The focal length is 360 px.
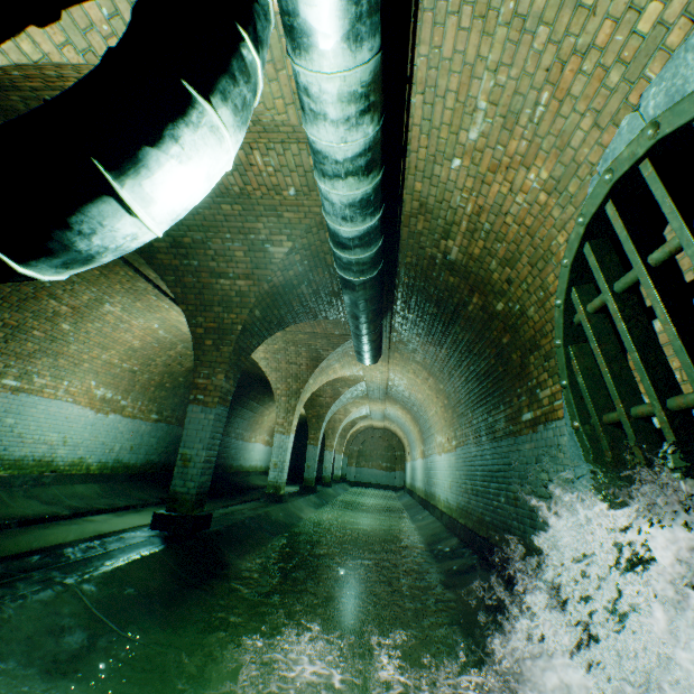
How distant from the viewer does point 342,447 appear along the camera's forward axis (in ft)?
81.1

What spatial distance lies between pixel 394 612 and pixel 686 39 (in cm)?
561

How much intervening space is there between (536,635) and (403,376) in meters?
8.95

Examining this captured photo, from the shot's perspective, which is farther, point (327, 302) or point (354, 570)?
point (327, 302)

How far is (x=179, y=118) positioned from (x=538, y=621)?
15.8 ft

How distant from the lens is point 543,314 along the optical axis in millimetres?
4023

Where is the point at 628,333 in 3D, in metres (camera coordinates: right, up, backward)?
(1.64, 0.08, -2.10)

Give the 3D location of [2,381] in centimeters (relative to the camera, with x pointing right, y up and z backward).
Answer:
(-694, -70, -723)

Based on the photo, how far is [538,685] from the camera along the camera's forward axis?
8.84 feet

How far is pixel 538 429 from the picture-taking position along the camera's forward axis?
14.3 ft

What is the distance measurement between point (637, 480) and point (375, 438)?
28209 mm

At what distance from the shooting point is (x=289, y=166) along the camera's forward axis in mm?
4159

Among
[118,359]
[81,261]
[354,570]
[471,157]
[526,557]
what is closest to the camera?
[81,261]

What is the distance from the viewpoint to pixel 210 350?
5962mm

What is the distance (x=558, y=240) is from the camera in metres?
3.35

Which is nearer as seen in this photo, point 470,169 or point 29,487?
point 470,169

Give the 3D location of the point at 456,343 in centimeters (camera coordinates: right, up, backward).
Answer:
(214, 7, -700)

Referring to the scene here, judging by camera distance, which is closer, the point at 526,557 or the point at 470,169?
the point at 470,169

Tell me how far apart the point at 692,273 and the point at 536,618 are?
3400 millimetres

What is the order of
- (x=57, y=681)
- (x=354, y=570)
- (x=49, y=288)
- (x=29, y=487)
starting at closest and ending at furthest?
(x=57, y=681)
(x=354, y=570)
(x=49, y=288)
(x=29, y=487)

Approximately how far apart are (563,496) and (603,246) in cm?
267

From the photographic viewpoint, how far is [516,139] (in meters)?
3.07

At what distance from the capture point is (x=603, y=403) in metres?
2.56
